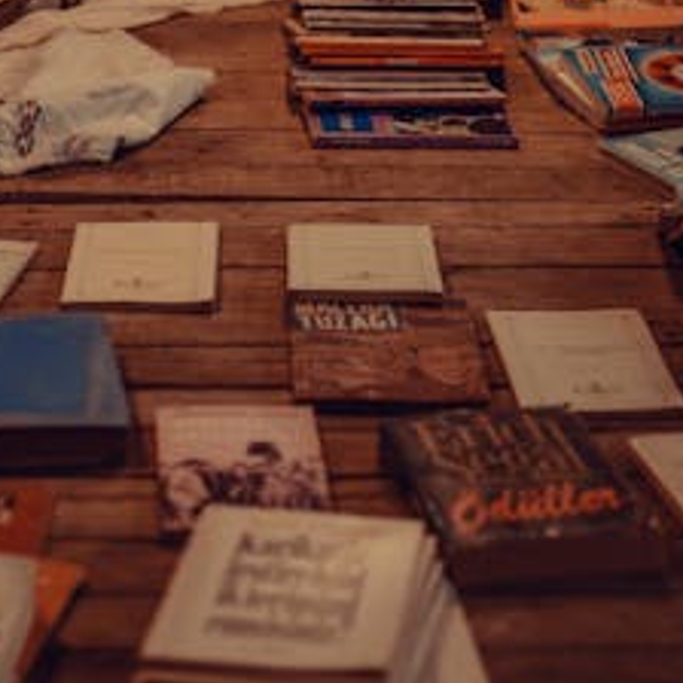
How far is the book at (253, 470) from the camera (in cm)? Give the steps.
Edges: (155, 471), (327, 471)
True size ~ 25.0 cm
Size in pixels = 327 - 155 = 172 px
Focal length ~ 1510 px
Depth = focal length * true size / size in pixels = 1510 * 25.0 / 172 = 219.5 cm
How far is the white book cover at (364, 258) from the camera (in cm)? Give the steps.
Edges: (286, 258), (439, 258)
True size ~ 27.4 cm
Size in pixels = 439 - 286 = 153 px
Depth = focal length * true size / size in pixels = 1510 * 27.4 / 153 = 270.4 cm
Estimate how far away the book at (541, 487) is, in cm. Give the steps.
Edges: (385, 423), (667, 568)
True size ~ 41.8 cm
Size in pixels = sqrt((667 - 385)**2 + (568 - 423)**2) = 317 px
Depth = focal length * true size / size in pixels = 1510 * 41.8 / 317 = 199.1 cm
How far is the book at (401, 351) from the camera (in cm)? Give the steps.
Edges: (289, 351), (484, 355)
True size ~ 31.7 cm
Size in pixels = sqrt((484 - 289)**2 + (355 - 351)**2) = 195 px
Depth = focal length * true size / size in pixels = 1510 * 31.7 / 195 = 245.5 cm
